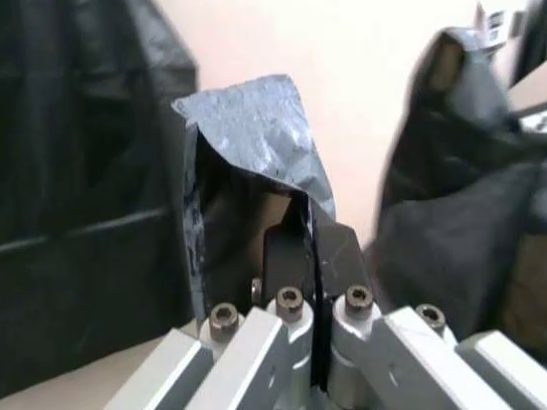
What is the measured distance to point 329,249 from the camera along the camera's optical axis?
11.3 cm

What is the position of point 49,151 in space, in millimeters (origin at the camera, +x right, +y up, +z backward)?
(-207, 37, -297)

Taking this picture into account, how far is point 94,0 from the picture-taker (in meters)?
0.300

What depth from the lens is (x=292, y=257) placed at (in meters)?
0.112

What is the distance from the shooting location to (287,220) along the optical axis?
0.132 m

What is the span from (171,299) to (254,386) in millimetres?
367

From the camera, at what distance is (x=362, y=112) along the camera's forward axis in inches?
29.19

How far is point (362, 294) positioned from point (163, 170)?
0.319 m

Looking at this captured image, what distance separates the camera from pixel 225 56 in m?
0.459

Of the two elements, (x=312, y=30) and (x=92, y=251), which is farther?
(x=312, y=30)

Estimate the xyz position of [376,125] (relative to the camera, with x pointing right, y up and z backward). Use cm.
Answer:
(25.4, 14.6, -79.8)

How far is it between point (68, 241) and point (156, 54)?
0.558 feet

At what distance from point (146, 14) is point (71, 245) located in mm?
192

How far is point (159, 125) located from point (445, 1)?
0.814m

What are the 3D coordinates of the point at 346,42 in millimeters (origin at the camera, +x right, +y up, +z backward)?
(145, 241, -644)

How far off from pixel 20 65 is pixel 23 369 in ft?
0.731

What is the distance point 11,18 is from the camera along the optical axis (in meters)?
0.265

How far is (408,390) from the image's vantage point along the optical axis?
0.230ft

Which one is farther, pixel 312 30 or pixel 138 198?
pixel 312 30

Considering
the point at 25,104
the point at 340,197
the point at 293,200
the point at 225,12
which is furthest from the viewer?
the point at 340,197

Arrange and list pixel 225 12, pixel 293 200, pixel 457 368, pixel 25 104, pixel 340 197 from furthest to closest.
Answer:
pixel 340 197
pixel 225 12
pixel 25 104
pixel 293 200
pixel 457 368

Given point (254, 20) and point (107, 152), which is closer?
point (107, 152)

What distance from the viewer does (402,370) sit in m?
0.071
